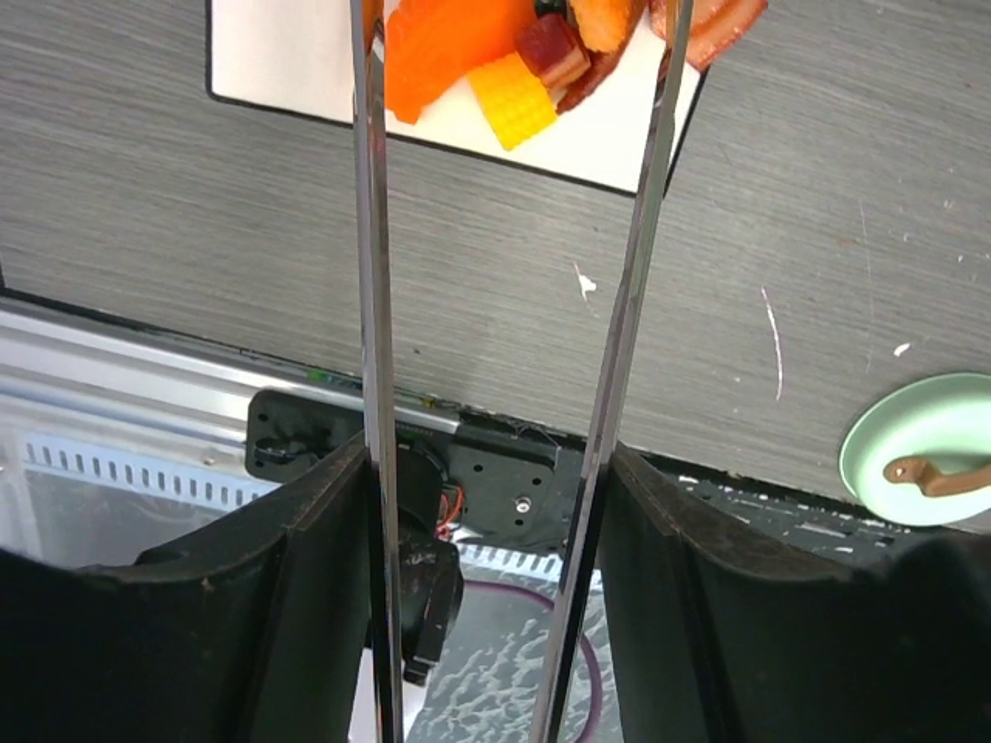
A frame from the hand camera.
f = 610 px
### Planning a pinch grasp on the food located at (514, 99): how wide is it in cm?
2.5

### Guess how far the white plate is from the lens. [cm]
25.8

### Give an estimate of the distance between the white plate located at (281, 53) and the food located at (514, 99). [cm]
10.4

